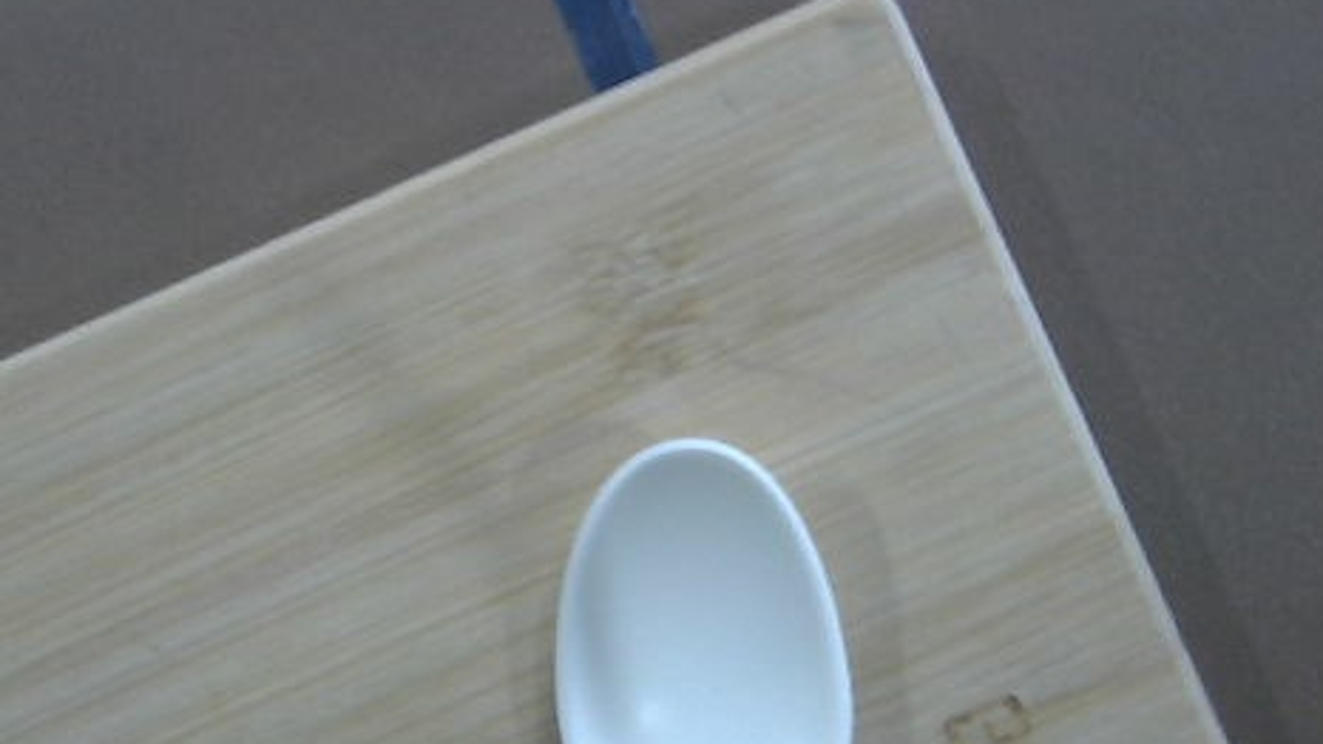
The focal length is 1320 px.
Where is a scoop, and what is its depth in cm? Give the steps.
Position in the image: (705, 691)
Edges: (560, 732), (853, 732)
Span in the image = 853 - 560 = 293 px
Physical span ≈ 3.5 cm
Depth = focal length * physical span / span in the image = 1320 * 3.5 / 293 = 15.8 cm
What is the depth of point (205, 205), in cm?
18.2
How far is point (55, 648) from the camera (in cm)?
16.7
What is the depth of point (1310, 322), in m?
0.18
